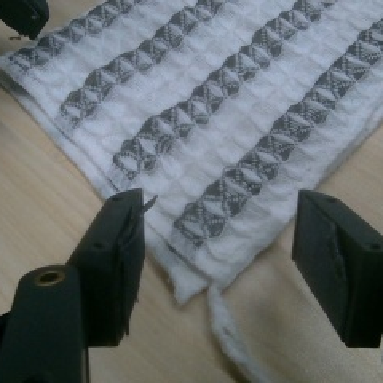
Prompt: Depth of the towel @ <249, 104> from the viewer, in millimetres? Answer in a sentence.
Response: From the lens, the towel @ <249, 104> is about 141 mm away.

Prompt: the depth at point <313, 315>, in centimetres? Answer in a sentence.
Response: Along the camera's viewing axis, point <313, 315> is 10.6 cm out.

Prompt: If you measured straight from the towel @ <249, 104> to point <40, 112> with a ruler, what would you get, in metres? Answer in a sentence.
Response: The vector from the towel @ <249, 104> to point <40, 112> has a length of 0.086 m.

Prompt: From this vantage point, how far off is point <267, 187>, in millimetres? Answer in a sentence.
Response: The z-distance from the camera to point <267, 187> is 125 mm.

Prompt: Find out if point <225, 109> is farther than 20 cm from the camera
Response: nope

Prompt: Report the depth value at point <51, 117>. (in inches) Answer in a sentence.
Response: In this image, the depth of point <51, 117> is roughly 5.6 in.

